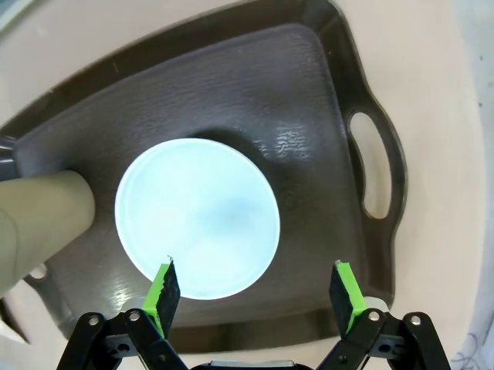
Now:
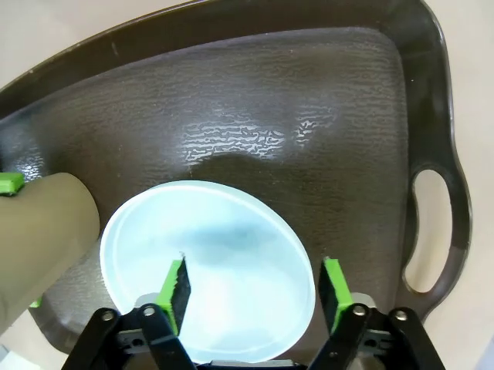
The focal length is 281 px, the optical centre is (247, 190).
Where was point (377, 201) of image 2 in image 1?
[324, 147]
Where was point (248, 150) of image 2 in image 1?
[220, 125]
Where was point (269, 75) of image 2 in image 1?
[227, 70]
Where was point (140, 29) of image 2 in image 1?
[134, 50]
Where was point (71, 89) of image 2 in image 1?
[82, 103]
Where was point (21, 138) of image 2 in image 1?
[39, 151]
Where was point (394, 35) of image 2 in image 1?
[311, 24]
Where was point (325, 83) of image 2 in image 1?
[267, 68]
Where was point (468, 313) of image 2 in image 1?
[444, 243]
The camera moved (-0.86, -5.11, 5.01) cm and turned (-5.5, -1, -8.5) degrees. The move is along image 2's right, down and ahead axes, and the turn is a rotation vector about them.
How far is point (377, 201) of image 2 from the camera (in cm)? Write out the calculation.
Same point in image 1: (324, 147)
Lens distortion: too large to triangulate
Estimated depth ≈ 15.9 cm
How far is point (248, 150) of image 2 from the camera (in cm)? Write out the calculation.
Same point in image 1: (220, 125)
Lens distortion: small
Corrected for the turn = (220, 125) rotated by (5.5, 1, 8.5) degrees = (236, 93)
Disparity in y = 93 − 150 = -57 px
Pixels from centre = 93 − 190 = -97 px
Depth = (focal length × move down − pixels from centre × move ahead) ÷ disparity = (281 × (-5.11) − (-97) × 5.01) ÷ (-57) = (-1435.91 − (-485.97)) ÷ (-57) = -949.94 ÷ (-57) = 16.7 cm
